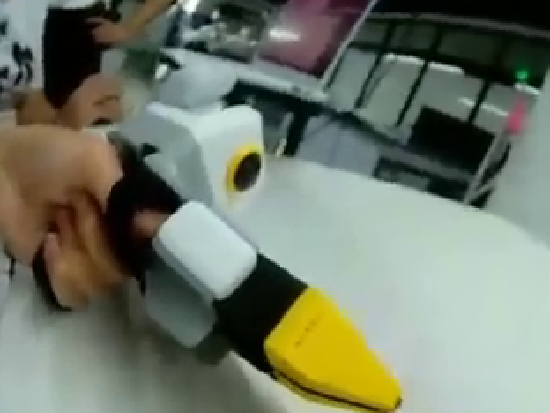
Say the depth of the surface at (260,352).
About 118 millimetres
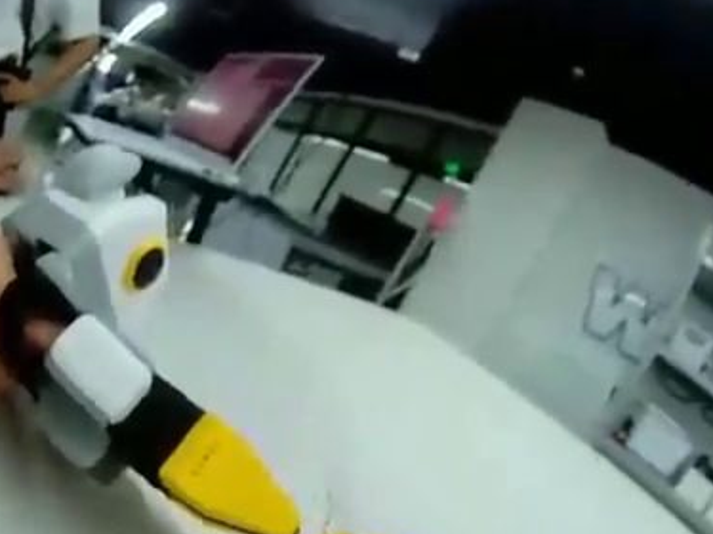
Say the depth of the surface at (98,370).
About 104 millimetres
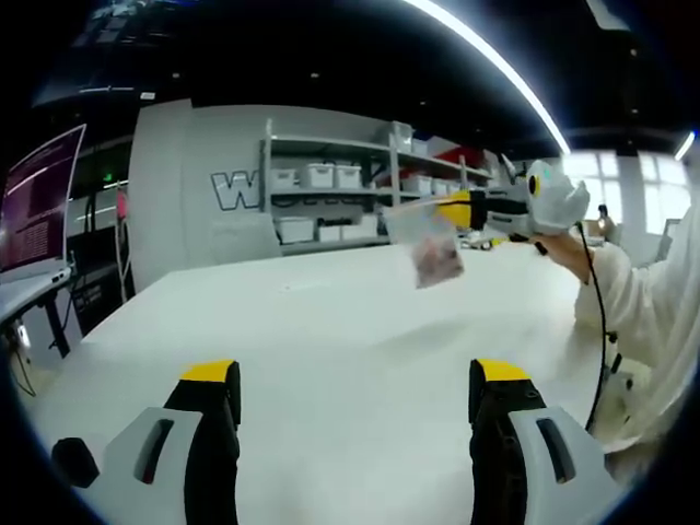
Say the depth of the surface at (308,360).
About 254 millimetres
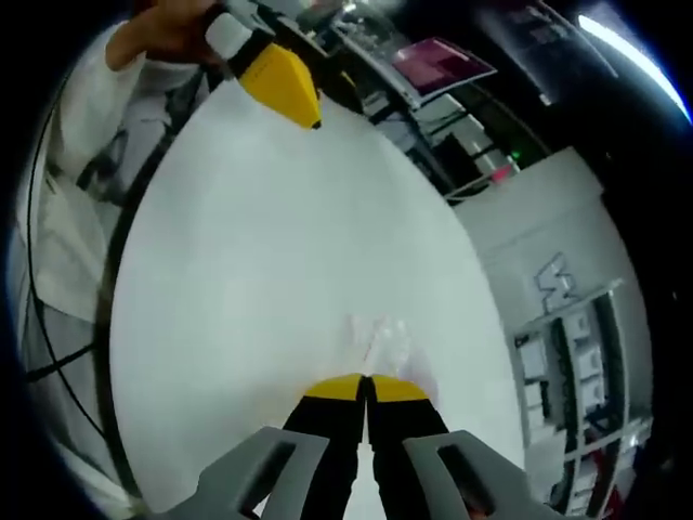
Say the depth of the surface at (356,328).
About 180 millimetres
